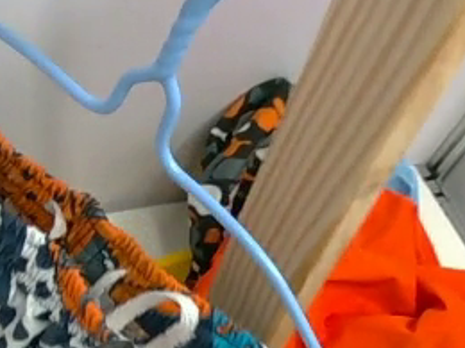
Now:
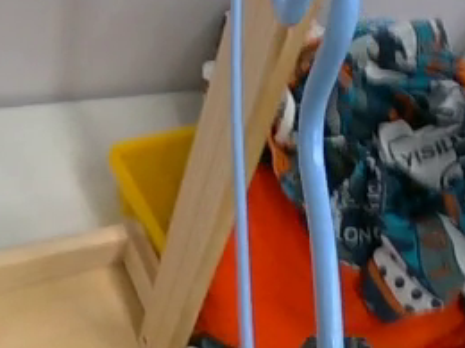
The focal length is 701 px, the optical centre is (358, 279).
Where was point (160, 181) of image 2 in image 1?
hidden
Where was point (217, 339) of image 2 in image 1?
out of view
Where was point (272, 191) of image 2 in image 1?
out of view
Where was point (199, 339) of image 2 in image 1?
out of view
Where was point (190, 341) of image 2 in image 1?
out of view
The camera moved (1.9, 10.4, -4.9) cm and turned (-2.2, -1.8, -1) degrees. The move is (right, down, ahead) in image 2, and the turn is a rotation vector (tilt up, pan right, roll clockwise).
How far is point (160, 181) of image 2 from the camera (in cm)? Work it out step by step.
Same point in image 1: hidden, so can't triangulate
Estimated depth: about 68.9 cm
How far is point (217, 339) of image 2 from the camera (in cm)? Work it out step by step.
Same point in image 1: out of view, so can't triangulate
Estimated depth: about 57.3 cm
